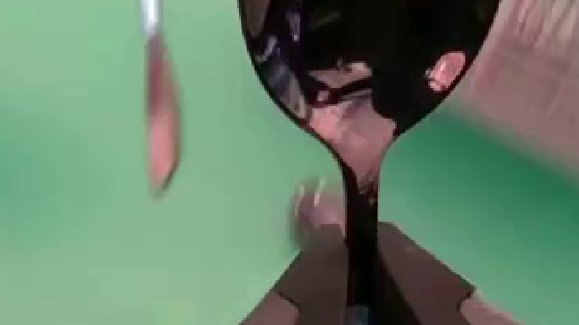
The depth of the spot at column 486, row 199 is 33.2 cm.
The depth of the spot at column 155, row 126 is 36.0 cm.
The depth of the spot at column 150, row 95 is 37.4 cm.
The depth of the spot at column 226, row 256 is 31.2 cm.
